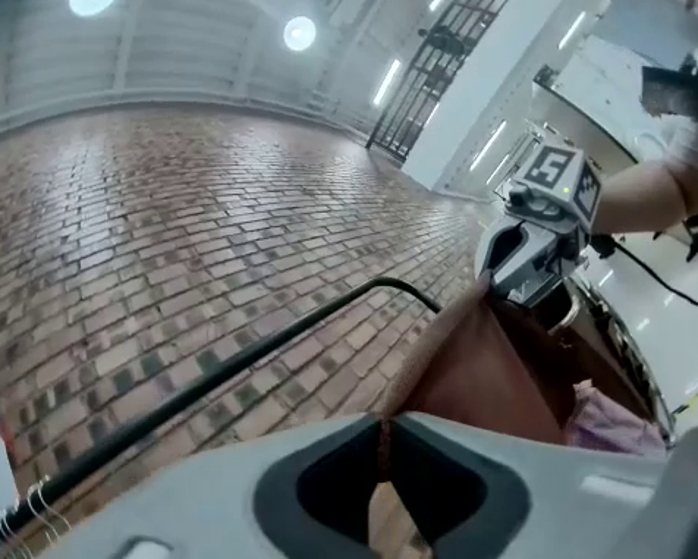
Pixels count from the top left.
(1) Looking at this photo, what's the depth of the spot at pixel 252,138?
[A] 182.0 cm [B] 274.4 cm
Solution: A
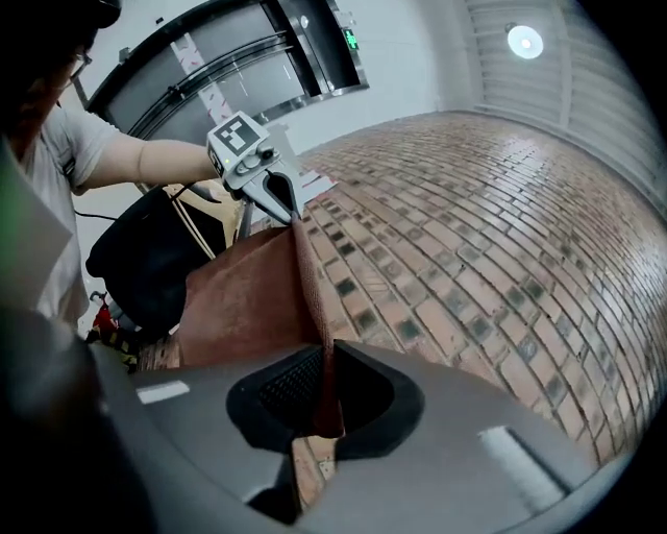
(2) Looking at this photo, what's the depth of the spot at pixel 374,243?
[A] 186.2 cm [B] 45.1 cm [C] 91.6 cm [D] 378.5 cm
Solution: B
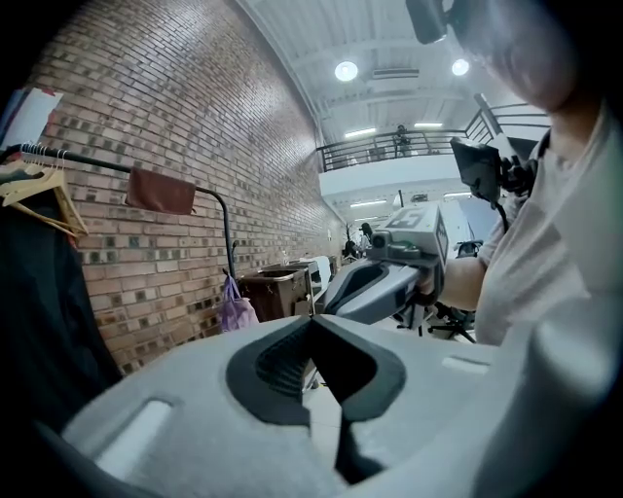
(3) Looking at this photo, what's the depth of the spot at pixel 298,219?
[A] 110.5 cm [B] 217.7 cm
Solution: B
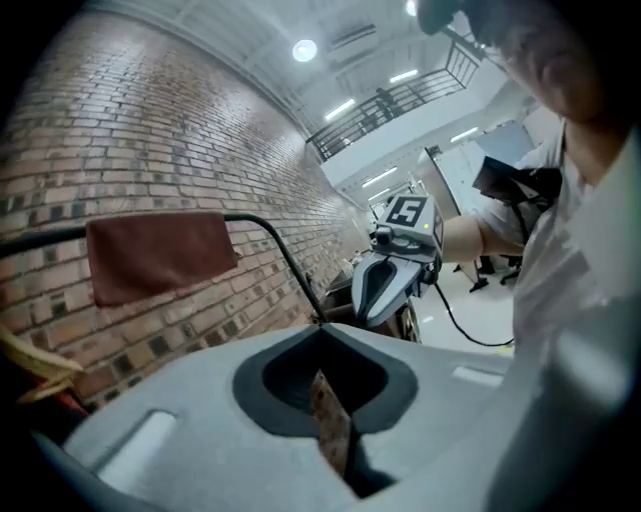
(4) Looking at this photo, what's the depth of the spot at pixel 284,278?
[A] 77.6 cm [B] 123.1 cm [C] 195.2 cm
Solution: A
